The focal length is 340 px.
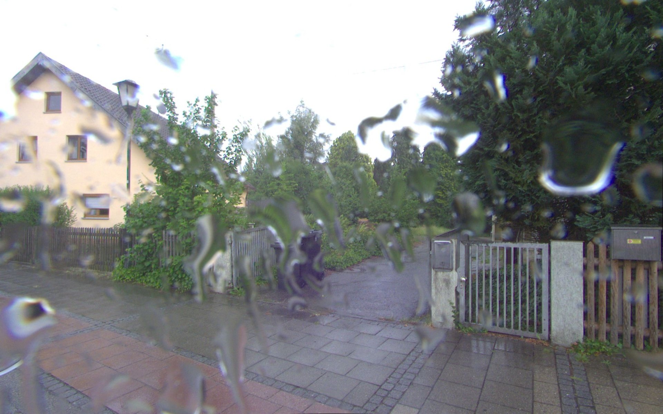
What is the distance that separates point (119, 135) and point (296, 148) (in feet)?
92.5

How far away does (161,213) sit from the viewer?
23.9 feet

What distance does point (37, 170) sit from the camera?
16.1 metres

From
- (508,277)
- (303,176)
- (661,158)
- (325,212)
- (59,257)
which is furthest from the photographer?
(325,212)

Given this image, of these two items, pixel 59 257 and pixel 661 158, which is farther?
pixel 59 257

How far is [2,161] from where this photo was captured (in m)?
16.4

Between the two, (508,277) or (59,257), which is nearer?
(508,277)

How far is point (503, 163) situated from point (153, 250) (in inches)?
261

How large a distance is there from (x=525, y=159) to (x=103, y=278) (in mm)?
8306

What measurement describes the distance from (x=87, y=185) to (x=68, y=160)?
4.95 ft

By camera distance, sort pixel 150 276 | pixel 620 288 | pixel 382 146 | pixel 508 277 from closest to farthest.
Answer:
pixel 620 288 → pixel 508 277 → pixel 150 276 → pixel 382 146

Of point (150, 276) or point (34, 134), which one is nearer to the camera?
point (150, 276)

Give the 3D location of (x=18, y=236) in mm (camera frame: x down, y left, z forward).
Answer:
(646, 9172, 9917)

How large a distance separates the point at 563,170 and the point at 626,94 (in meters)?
0.89

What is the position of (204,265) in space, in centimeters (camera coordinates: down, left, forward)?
(94, 241, 641)

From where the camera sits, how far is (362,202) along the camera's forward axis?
2069 centimetres

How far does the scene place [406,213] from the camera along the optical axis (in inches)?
707

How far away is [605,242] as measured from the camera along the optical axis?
381 cm

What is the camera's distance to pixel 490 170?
422 cm

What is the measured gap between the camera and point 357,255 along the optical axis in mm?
9486

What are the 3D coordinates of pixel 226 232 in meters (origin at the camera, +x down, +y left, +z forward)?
(0.34, 1.92, 6.15)

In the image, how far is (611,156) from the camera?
3.28 meters

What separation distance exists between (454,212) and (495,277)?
24.5 m
